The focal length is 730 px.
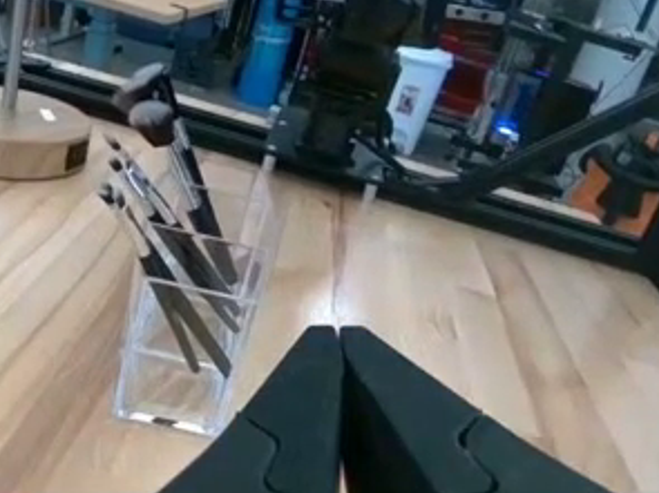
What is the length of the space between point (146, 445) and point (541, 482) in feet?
0.980

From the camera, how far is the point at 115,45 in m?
2.415

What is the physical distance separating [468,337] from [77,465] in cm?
30.6

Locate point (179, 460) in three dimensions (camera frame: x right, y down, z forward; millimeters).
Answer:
(-70, 99, 332)

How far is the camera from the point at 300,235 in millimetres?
613

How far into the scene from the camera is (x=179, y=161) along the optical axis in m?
0.422

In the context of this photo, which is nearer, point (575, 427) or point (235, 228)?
point (575, 427)

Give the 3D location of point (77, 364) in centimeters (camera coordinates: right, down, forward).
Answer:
(-13.3, 6.2, 37.1)

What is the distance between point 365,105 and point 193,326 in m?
0.435

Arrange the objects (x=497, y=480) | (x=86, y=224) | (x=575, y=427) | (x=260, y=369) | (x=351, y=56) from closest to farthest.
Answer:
(x=497, y=480) → (x=260, y=369) → (x=575, y=427) → (x=86, y=224) → (x=351, y=56)

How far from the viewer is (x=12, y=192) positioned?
0.523m

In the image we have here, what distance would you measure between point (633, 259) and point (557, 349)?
0.886 ft

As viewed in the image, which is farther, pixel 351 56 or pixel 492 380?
pixel 351 56

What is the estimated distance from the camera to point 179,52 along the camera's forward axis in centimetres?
253.1

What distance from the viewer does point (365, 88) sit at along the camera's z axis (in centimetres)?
72.9

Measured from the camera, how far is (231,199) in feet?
2.004

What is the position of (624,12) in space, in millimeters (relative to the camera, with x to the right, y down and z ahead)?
(1499, -1201, 3795)

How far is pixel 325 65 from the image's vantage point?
0.713m

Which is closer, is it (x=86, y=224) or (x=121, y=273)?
(x=121, y=273)

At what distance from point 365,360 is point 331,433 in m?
0.020

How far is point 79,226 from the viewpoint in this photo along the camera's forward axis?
508 millimetres

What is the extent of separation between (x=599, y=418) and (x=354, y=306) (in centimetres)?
17.6

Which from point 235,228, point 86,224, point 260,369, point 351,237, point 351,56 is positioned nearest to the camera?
point 260,369
